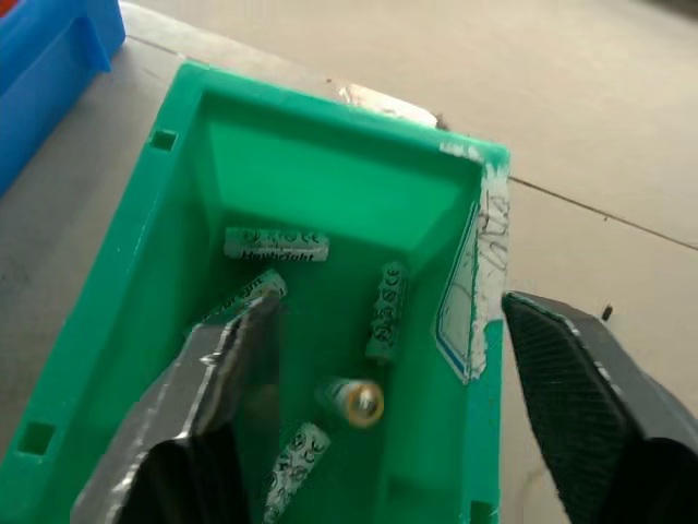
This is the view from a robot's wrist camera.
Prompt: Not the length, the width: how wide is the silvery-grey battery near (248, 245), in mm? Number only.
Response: 13

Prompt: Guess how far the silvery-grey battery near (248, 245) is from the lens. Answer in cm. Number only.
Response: 19.0

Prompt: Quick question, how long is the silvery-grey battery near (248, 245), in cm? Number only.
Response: 4.6

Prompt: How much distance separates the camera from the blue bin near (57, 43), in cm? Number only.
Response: 18.2

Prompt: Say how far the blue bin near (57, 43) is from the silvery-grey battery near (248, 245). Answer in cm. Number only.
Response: 11.8

